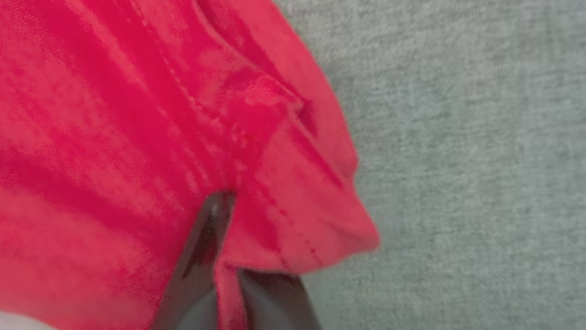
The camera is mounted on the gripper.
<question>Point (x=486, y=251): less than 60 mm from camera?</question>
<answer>no</answer>
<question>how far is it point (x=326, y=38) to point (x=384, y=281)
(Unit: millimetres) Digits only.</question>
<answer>62</answer>
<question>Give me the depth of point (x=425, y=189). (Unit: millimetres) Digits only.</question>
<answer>113</answer>
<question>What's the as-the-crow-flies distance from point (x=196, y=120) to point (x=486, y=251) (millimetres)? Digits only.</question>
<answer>75</answer>
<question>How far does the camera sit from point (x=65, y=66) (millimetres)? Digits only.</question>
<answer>98</answer>
